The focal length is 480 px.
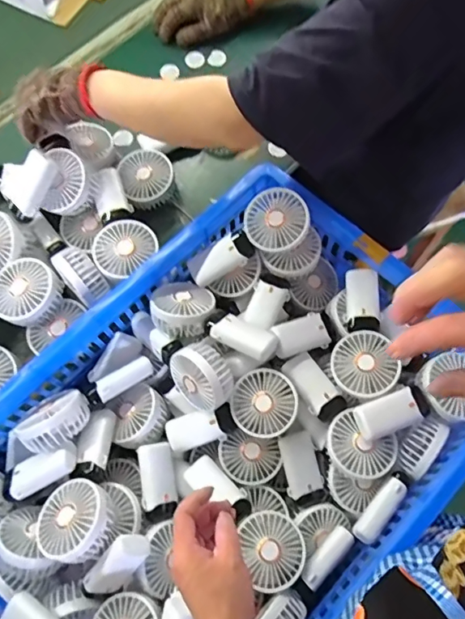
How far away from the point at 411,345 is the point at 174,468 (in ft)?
1.530

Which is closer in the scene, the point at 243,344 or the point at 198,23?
the point at 243,344

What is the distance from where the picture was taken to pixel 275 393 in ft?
2.038

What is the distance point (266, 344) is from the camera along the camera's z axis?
61.8 centimetres

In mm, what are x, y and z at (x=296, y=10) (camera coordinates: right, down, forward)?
(111, -511, 828)

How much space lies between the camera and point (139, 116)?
0.587m

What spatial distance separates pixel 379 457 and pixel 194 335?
286 millimetres

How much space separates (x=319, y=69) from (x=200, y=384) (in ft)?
1.256

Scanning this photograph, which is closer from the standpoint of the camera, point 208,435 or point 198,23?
point 208,435

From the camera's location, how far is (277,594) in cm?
56.1

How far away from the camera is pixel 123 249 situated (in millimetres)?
656

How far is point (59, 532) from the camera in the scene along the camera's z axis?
0.551 meters

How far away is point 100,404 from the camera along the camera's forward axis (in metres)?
0.650

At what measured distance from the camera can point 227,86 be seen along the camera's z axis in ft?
1.759

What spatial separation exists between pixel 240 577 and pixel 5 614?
329 mm

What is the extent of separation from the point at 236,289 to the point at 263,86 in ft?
0.910

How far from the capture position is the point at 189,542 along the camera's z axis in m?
0.417

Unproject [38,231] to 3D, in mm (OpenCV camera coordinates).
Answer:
(-278, -113, 705)

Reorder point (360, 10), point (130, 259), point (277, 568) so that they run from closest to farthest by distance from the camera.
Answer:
1. point (360, 10)
2. point (277, 568)
3. point (130, 259)

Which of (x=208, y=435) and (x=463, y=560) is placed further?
(x=208, y=435)

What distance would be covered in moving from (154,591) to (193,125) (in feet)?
1.797

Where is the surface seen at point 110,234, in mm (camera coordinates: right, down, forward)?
(-168, -104, 674)

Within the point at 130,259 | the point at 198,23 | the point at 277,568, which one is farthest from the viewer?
the point at 198,23
